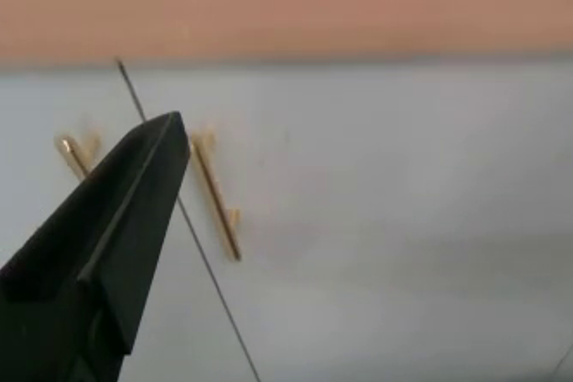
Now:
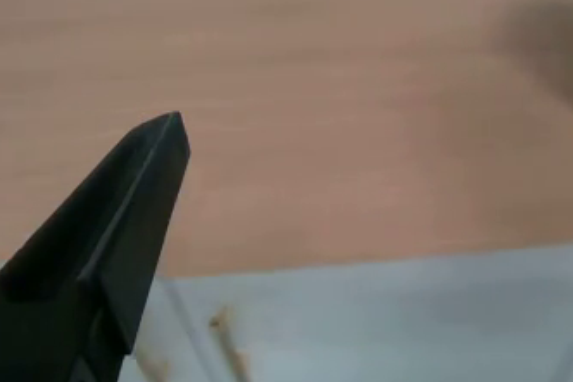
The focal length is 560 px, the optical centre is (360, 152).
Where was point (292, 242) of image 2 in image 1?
[296, 13]
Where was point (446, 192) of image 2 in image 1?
out of view
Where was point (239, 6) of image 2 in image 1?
out of view
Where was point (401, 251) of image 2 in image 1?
[450, 29]
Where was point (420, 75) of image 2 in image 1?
out of view
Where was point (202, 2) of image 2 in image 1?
out of view
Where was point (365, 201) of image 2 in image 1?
out of view
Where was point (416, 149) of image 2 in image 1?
out of view
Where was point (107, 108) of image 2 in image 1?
out of view
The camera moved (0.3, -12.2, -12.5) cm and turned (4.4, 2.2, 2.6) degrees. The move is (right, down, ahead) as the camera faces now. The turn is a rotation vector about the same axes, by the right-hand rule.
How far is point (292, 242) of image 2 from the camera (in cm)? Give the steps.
Match in image 1: (296, 13)
Lens distortion: small
Corrected for the turn = (296, 13) rotated by (-4.4, -2.2, -2.6) degrees = (270, 61)
Parallax in y = 61 - 242 = -181 px
Pixels from centre = 61 - 152 = -91 px
Depth = (focal length * move down - pixels from centre * move ahead) / parallax = (560 * (-12.2) - (-91) * (-12.5)) / (-181) = (-6832 - 1137.5) / (-181) = -7969.5 / (-181) = 44.0 cm
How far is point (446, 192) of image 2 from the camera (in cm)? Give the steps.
Match in image 1: out of view, so can't triangulate
Depth by eye ≈ 47.6 cm
